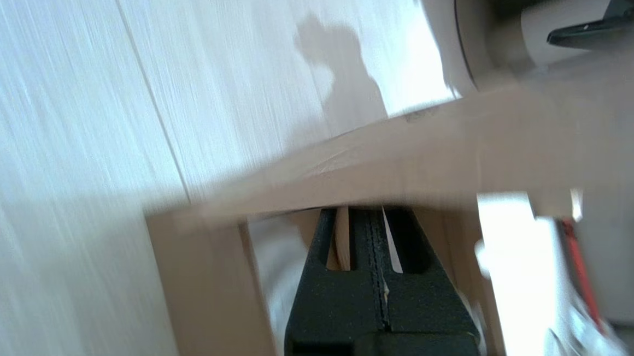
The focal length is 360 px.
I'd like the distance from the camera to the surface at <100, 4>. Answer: 23.4 cm.
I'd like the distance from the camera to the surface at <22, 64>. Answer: 23.0 cm.
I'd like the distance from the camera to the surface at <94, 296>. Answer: 26.8 cm.
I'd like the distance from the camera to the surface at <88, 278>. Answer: 26.8 cm.
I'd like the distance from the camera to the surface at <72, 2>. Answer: 22.7 cm.
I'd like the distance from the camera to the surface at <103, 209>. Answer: 27.4 cm.
